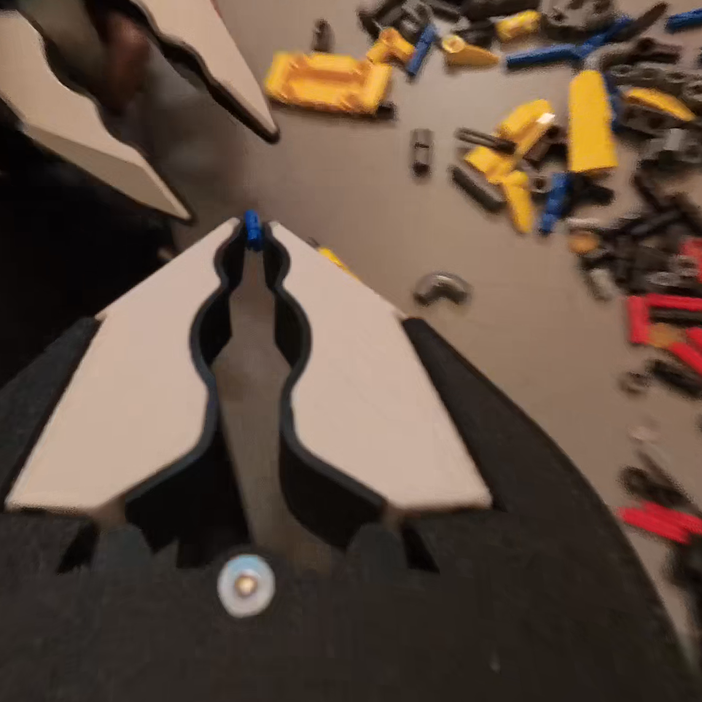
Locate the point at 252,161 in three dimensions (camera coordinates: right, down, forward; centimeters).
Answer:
(-4.9, -9.1, 22.3)

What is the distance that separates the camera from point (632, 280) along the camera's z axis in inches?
7.36

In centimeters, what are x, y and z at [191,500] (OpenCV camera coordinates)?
(-2.4, 2.1, 7.2)

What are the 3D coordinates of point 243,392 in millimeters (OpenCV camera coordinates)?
(-49, 17, 212)

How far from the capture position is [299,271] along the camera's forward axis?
4.30 inches

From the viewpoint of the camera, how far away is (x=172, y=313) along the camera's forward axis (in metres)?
0.092

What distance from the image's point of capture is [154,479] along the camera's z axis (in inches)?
2.60

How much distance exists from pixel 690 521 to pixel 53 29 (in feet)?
0.911

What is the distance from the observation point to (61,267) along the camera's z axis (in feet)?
0.805

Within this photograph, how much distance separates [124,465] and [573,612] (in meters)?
0.056

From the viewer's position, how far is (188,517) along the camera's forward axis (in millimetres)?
75

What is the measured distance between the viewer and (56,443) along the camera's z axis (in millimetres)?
68

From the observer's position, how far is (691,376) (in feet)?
0.595

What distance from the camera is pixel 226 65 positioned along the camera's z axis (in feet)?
0.483

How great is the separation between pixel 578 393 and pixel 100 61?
23.5 centimetres
